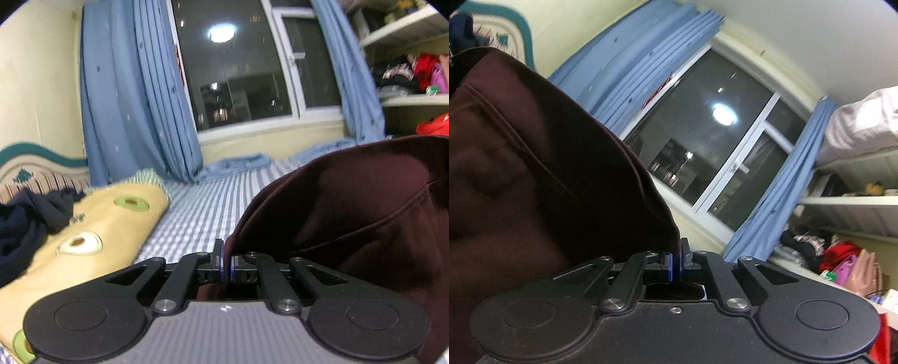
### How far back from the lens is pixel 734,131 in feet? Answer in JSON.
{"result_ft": 5.5}

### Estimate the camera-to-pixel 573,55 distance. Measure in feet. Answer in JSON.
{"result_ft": 4.5}

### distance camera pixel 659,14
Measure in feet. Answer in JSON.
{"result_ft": 4.7}

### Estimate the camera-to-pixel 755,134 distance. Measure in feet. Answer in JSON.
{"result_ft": 5.4}

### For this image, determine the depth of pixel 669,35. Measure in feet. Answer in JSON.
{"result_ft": 4.6}

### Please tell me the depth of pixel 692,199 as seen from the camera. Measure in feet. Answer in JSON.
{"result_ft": 5.3}

